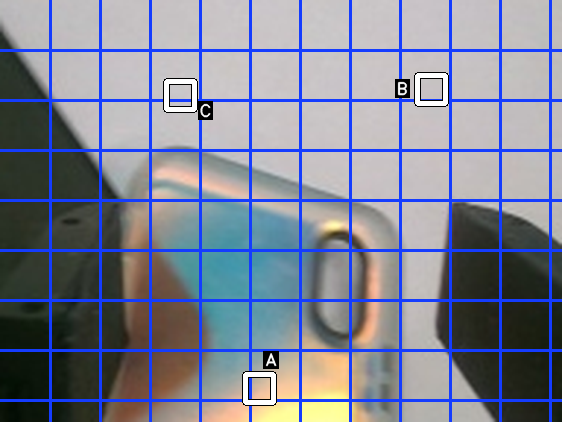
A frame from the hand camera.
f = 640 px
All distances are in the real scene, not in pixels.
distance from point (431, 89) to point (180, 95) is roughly 94 millimetres
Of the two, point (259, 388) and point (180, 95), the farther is point (180, 95).
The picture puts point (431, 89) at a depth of 233 millimetres.
